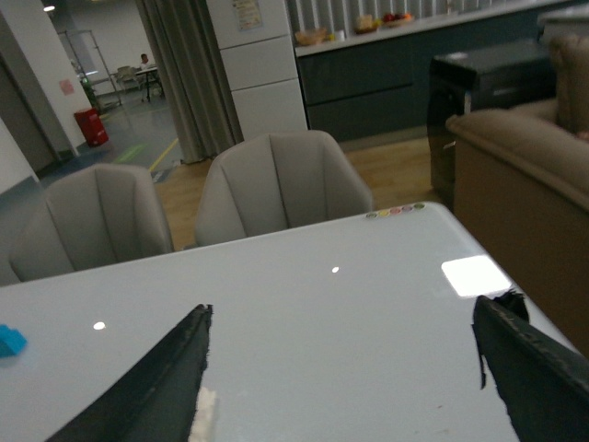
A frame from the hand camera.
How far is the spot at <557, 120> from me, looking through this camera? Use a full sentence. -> The estimated depth of the spot at <557, 120> from the camera is 151.3 cm.
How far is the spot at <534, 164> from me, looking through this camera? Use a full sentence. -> The estimated depth of the spot at <534, 164> from the camera is 116.1 cm.
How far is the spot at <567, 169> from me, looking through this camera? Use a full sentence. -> The estimated depth of the spot at <567, 169> from the camera is 105.0 cm.
